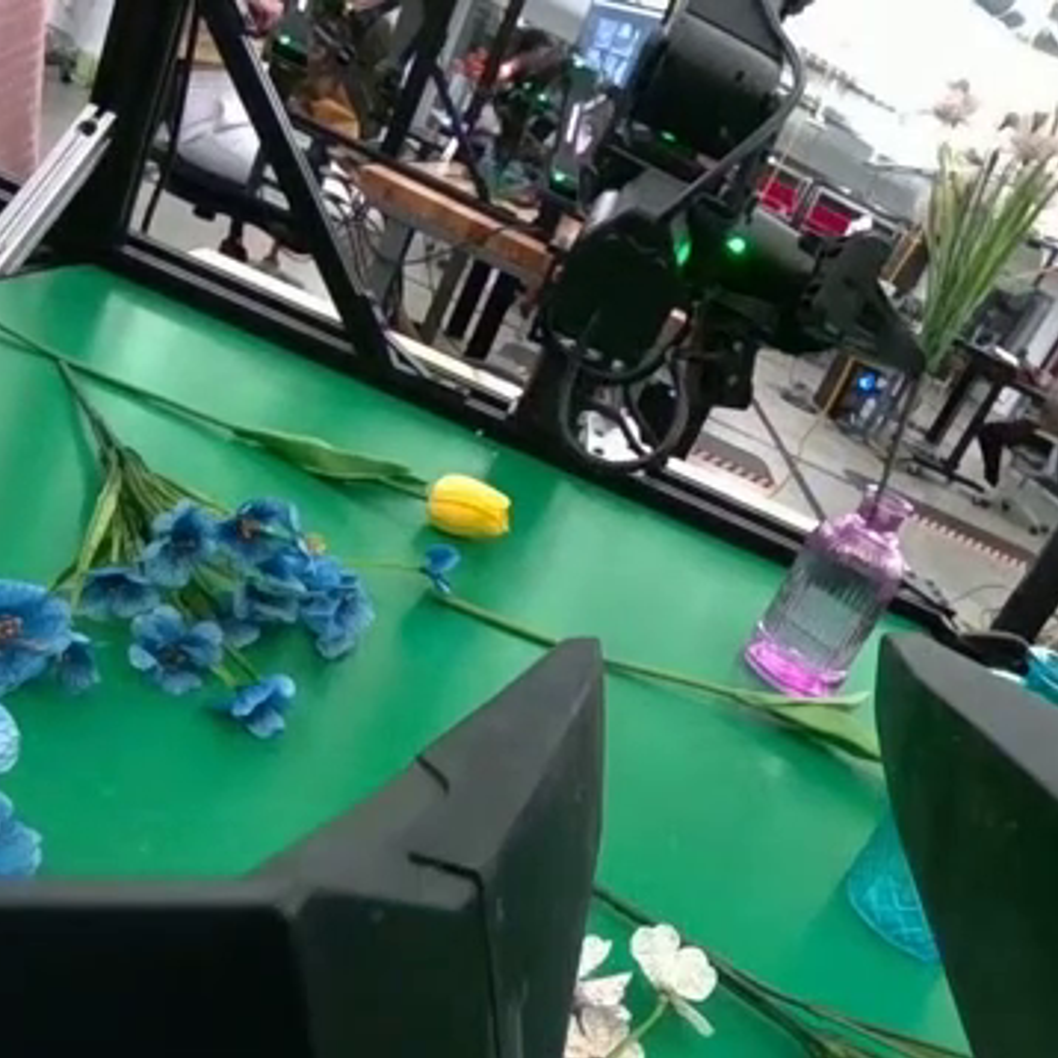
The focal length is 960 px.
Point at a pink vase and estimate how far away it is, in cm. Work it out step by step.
Pixel: (831, 595)
Endpoints: (793, 566), (880, 617)
Span in pixels = sqrt((880 - 793)^2 + (617 - 566)^2) = 101 px
Physical span: about 6.0 cm
Depth = focal length * physical span / span in pixels = 960 * 6.0 / 101 = 57.0 cm
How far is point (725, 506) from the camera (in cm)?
82.8
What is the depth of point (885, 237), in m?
0.467
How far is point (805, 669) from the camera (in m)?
0.572
